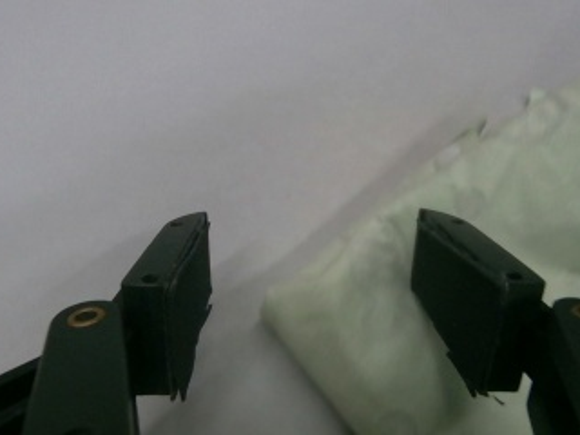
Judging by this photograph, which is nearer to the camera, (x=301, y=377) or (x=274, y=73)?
(x=301, y=377)

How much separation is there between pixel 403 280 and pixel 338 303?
0.019 m

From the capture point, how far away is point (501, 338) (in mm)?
71

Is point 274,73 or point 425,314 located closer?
point 425,314

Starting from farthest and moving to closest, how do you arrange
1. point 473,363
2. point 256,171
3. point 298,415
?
point 256,171, point 298,415, point 473,363

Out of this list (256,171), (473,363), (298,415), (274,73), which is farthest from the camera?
(274,73)

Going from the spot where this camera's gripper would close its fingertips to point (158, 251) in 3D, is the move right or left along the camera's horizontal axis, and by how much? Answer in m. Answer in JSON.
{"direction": "left", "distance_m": 0.031}

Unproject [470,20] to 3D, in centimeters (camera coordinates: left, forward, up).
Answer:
(-9.3, 20.8, 10.2)

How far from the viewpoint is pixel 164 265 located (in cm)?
7.2

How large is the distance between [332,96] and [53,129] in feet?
0.355

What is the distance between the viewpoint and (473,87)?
0.179 metres

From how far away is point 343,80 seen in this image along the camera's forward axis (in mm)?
171

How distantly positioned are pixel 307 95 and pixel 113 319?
0.414 ft

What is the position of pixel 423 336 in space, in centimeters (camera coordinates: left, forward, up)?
(-3.1, 9.4, -2.8)

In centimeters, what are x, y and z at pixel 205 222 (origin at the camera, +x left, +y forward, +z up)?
(2.0, 9.4, -0.1)

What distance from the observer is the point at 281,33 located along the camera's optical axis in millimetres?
183

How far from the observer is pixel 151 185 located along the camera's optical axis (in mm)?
131

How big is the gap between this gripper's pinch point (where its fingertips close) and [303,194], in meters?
0.028

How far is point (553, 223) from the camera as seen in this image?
0.117 metres

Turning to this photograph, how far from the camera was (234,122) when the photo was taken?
15.1cm

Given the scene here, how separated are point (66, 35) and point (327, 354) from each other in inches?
6.66

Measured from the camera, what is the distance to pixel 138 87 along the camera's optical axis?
154 mm

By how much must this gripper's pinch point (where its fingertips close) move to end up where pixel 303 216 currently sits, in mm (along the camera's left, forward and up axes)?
(0, 19, 8)

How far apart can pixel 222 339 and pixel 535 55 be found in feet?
0.661

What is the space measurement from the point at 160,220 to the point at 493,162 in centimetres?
11.1

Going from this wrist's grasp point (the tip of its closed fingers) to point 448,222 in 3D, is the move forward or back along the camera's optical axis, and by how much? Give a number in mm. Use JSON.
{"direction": "back", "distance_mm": 20}
